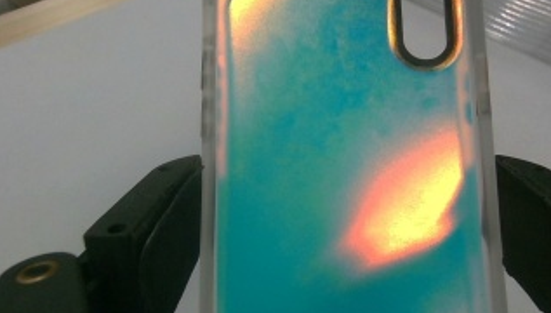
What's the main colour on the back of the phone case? Teal blue
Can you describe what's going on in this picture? A phone case with a colourful, shiny back is seen up close, with black gripper parts on either side of it. Behind it is a plain pale grey surface, with a light tan edge in the upper left and something clear and ridged in the upper right.
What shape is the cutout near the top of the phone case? A rounded, elongated oval
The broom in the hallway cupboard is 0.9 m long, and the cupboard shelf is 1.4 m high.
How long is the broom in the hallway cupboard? 0.9 m
What depth would a depth sensor at the camera report for the case @ x=341, y=162? Use a full sentence. The case @ x=341, y=162 has a depth from the camera of 84 millimetres.
Range to the point at x=35, y=280? Use a full sentence. The point at x=35, y=280 lies at roughly 65 millimetres from the camera.
